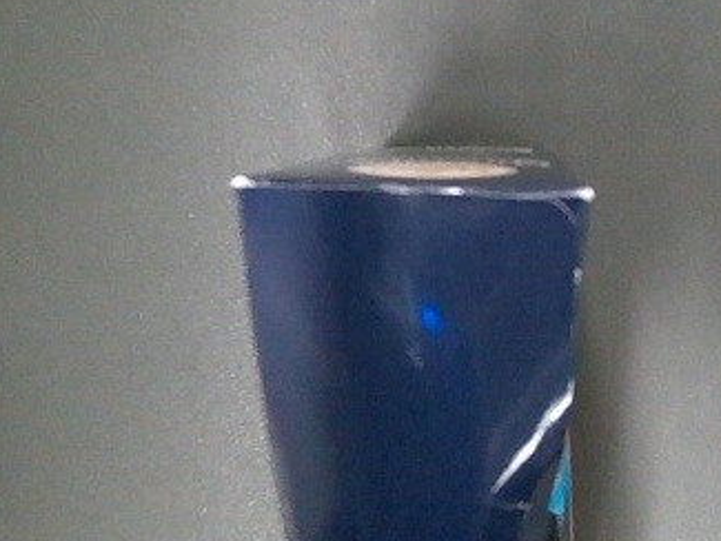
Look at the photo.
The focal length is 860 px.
As the crow flies, the surface at [398, 143] to the surface at [475, 506] is 104 millimetres.
From the look of it, the surface at [360, 156] is 192 millimetres from the camera.
Of the surface at [604, 151] and the surface at [526, 480], the one sitting further away is the surface at [604, 151].
The Euclidean distance from the surface at [604, 151] to the surface at [526, 480] measures 97 millimetres.
The scene depth at the surface at [398, 143] is 194 millimetres.
From the lens, the surface at [427, 378] is about 107 millimetres away.
